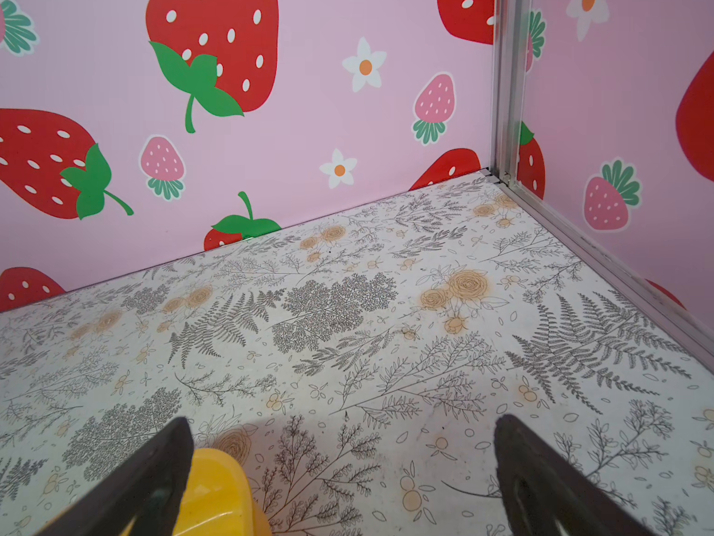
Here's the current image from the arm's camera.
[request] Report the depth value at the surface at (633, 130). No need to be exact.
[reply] 32 cm.
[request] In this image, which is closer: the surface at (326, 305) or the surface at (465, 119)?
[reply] The surface at (326, 305).
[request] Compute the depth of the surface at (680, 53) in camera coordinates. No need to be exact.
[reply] 26 cm.
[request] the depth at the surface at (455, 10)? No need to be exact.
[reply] 43 cm.
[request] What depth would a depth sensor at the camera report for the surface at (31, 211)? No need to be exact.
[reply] 49 cm.
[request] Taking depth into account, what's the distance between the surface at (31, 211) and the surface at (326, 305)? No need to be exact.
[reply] 54 cm.
